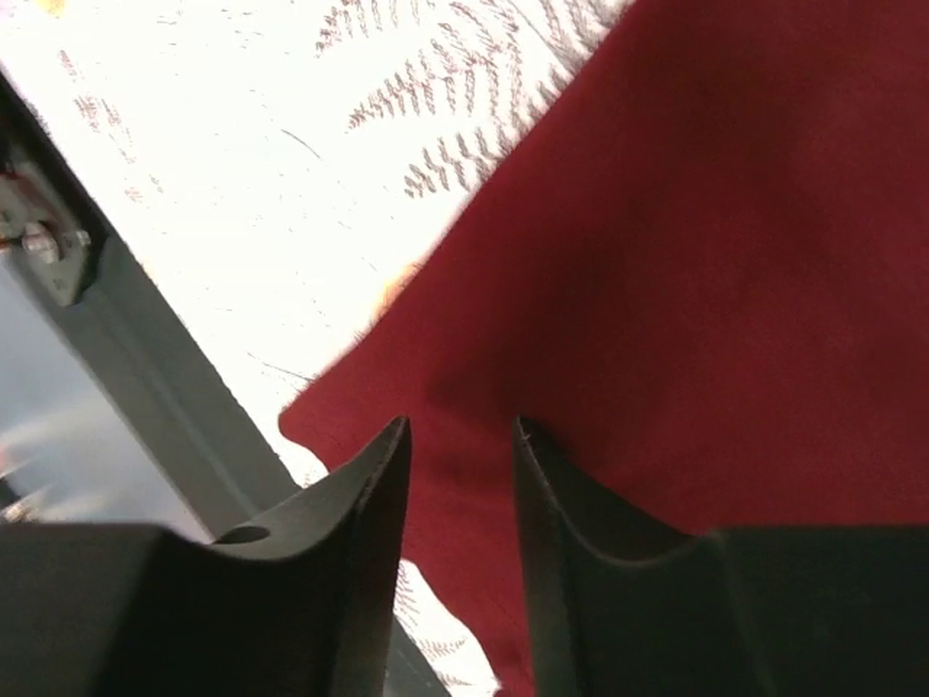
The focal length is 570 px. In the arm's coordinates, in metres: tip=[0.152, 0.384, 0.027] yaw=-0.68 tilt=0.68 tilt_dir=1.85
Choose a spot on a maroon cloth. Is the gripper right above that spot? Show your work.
Maroon cloth: at (685, 282)
Where the gripper would land: (482, 408)
Gap right in the picture: about 0.046 m
Gap up in the picture: about 0.048 m
Picture right, in the arm's axes = (cos(yaw), sin(yaw)) = (cos(-0.68), sin(-0.68)) = (0.778, -0.629)
Picture up, in the arm's axes = (-sin(yaw), cos(yaw)) = (0.629, 0.778)
Move = gap right * picture right + gap up * picture up = 0.046 * (0.778, -0.629) + 0.048 * (0.629, 0.778) = (0.066, 0.008) m
New position = tip + move = (0.152, 0.384) + (0.066, 0.008) = (0.218, 0.392) m
Length of the move = sqrt(0.066^2 + 0.008^2) = 0.066 m
Lined up (within 0.02 m)? 0.066 >= 0.02, so no
